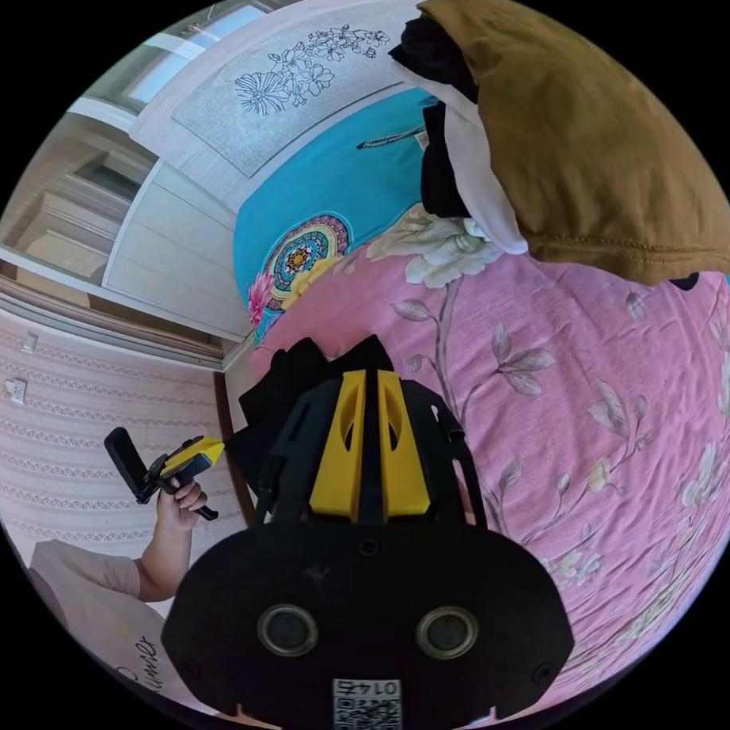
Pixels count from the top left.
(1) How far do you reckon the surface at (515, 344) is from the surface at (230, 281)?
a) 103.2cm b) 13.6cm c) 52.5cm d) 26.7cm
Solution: a)
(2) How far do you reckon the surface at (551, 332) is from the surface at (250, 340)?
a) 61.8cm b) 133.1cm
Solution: b)
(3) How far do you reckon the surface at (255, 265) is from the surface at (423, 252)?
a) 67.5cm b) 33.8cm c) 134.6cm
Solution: b)
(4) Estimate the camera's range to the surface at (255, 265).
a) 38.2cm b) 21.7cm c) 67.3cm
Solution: a)
